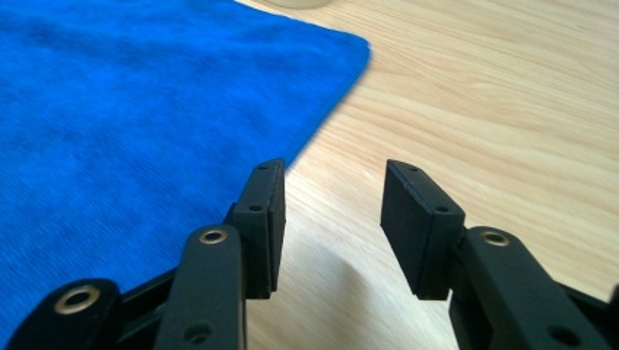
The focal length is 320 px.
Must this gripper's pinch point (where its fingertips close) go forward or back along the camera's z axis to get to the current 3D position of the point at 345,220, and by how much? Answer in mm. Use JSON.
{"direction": "forward", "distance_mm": 44}

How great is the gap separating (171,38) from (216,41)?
3.2 centimetres

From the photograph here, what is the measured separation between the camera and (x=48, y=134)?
0.175 metres

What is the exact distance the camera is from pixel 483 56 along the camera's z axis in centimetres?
23.3

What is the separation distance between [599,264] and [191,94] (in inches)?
9.17

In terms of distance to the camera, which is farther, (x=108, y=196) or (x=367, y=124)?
(x=367, y=124)

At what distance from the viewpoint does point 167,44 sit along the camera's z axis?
8.50 inches

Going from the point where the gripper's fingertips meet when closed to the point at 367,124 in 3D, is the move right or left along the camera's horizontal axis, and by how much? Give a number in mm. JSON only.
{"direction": "right", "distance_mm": 26}

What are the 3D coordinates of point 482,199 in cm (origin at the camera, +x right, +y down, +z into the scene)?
(9.1, 1.3, 16.6)

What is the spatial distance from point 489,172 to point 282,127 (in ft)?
0.391

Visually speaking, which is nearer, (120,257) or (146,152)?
(120,257)

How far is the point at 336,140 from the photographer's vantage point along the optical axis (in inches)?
7.24

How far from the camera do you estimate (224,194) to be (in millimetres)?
163

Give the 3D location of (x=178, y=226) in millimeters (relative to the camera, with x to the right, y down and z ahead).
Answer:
(-63, 25, 153)

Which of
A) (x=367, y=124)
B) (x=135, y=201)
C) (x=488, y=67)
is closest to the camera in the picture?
(x=135, y=201)

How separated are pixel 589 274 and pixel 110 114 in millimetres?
263

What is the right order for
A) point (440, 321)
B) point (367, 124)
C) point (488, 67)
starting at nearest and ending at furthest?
point (440, 321) < point (367, 124) < point (488, 67)

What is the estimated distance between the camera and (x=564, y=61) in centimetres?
23.3

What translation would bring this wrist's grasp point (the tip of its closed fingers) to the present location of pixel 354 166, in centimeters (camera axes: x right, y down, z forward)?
(1.6, -1.1, 6.2)

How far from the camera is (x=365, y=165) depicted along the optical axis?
0.175m

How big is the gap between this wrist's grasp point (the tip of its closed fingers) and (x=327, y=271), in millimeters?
48

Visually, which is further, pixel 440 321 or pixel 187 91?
pixel 187 91

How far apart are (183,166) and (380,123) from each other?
0.116 metres

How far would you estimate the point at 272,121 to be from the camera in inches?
7.32

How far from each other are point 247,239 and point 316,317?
7.2 cm

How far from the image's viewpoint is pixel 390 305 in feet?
0.445

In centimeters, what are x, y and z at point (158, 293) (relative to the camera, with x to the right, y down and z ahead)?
(-3.2, 2.5, 6.7)
